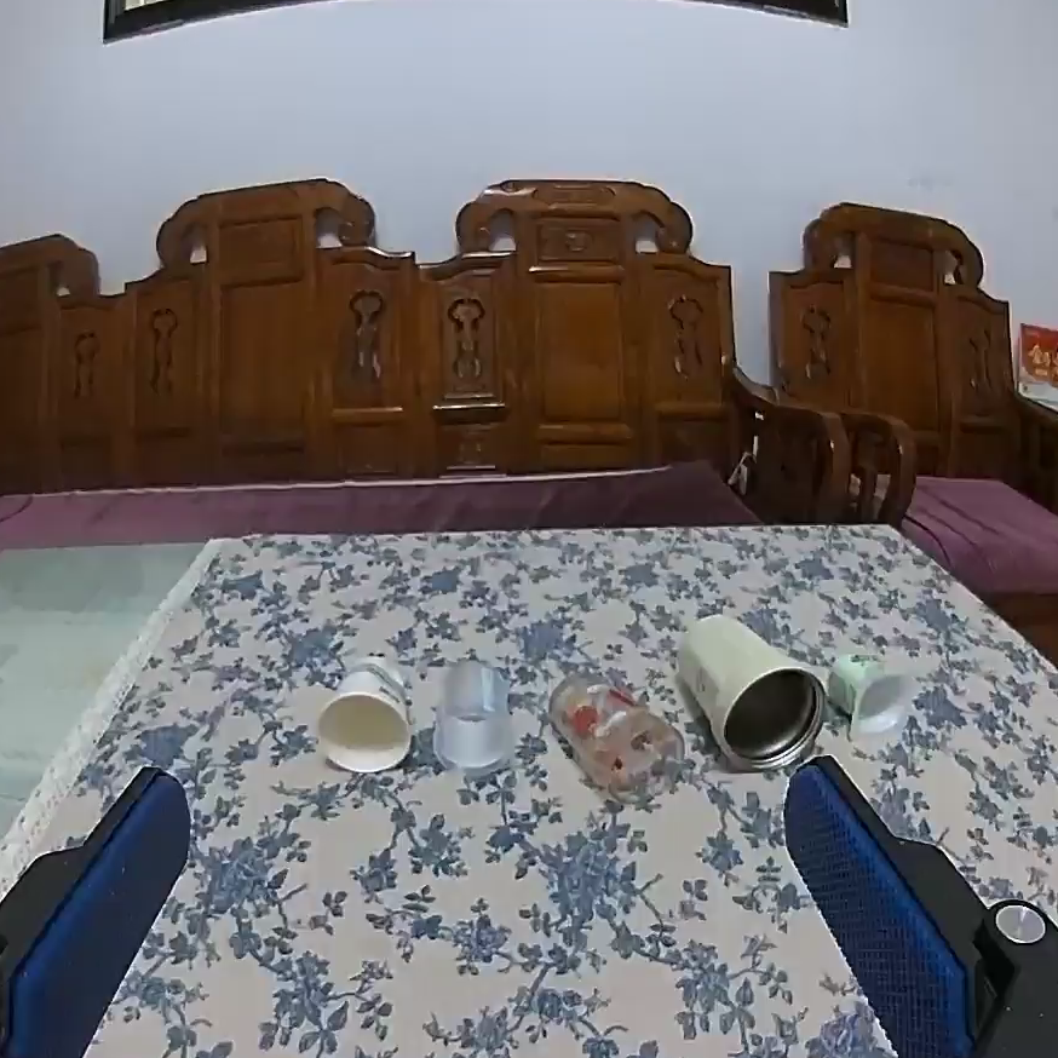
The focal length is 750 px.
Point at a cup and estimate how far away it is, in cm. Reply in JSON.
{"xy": [366, 723], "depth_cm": 55.1}
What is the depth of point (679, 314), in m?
1.57
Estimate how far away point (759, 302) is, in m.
1.61
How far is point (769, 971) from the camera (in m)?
0.37
